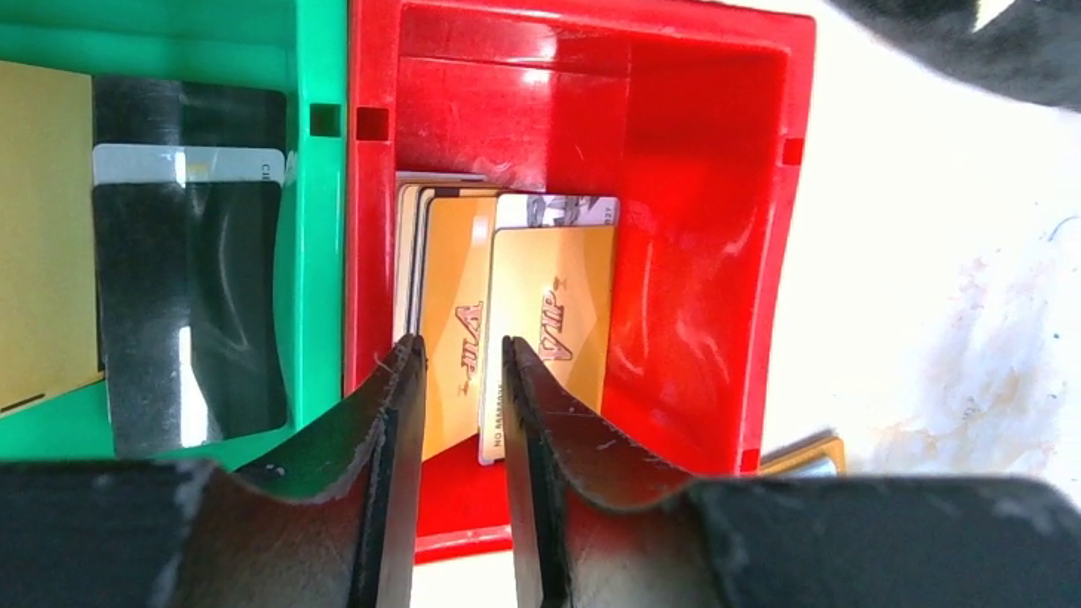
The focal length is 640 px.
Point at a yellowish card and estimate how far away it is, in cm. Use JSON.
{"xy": [458, 226], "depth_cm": 19.2}
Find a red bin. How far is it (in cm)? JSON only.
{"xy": [559, 85], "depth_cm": 21.9}
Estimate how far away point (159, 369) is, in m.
0.183
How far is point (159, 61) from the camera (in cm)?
18.5
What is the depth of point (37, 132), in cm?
15.2
